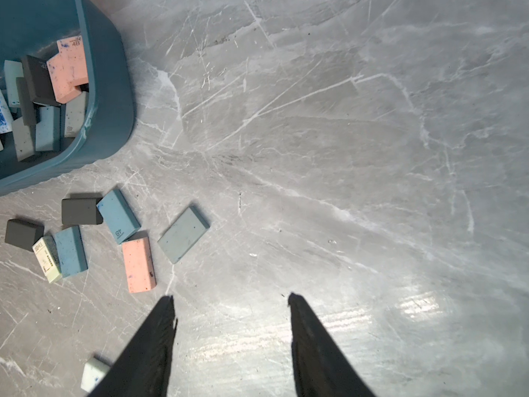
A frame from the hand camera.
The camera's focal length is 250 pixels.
Aligning the TCP with the loose erasers near 118,220 requires a shift to the left.
The forward offset of the loose erasers near 118,220 from the gripper's fingertips along the gripper's pointing direction is 13 cm.
